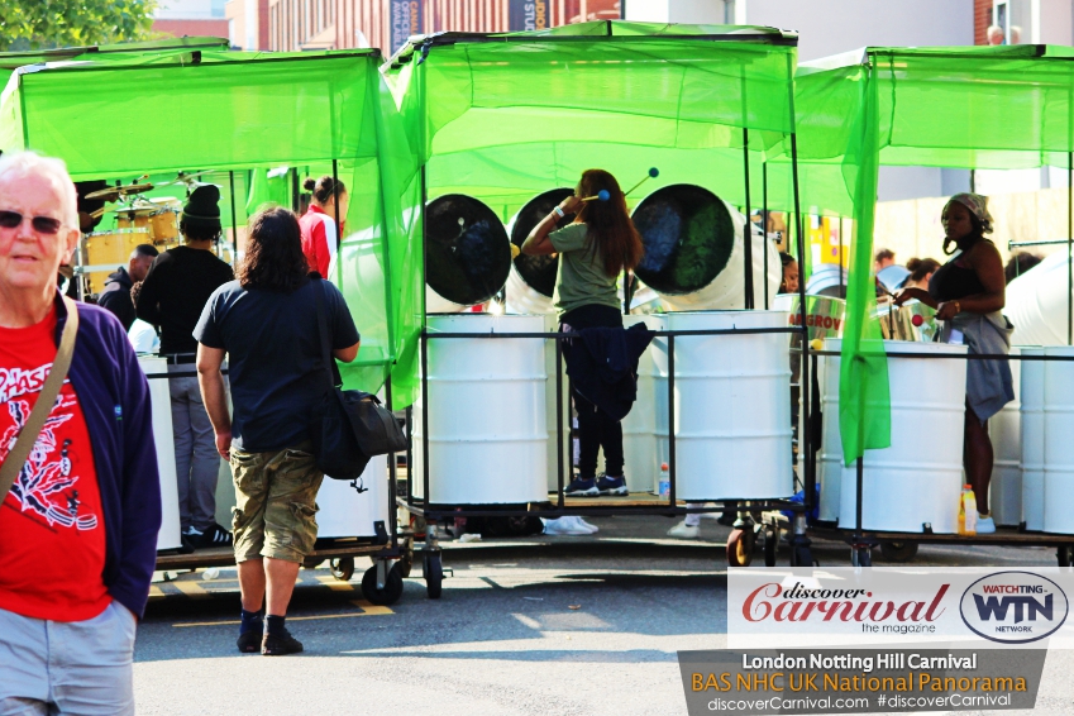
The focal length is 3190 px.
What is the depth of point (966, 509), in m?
15.814
